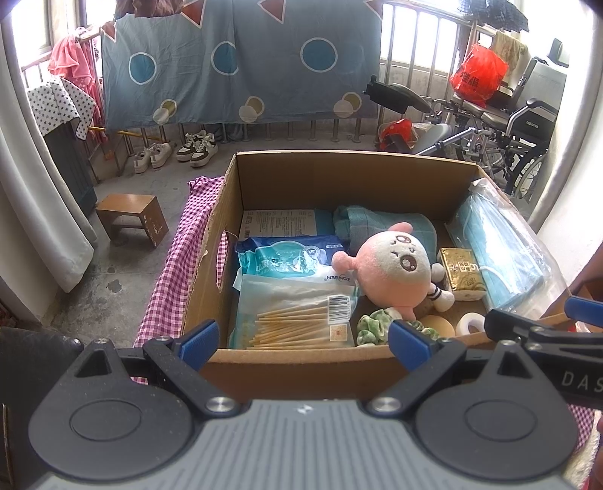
From the lens, the teal folded towel at (380,222) is about 36.8 cm away.
From the lens, the surface at (81,373) is about 6.7 cm away.
From the lens, the purple checked cloth at (177,256) is about 34.2 cm away.
From the lens, the wooden stool at (129,203) is about 97.7 cm away.
From the lens, the green scrunchie at (371,325) is about 27.1 cm away.
From the lens, the cardboard box at (302,170) is about 37.7 cm away.
Of the surface at (181,441) and the gold tissue pack at (462,273), the one sitting further away is the gold tissue pack at (462,273).
In the depth comparison of the surface at (256,231) and the surface at (105,66), the closer one is the surface at (256,231).
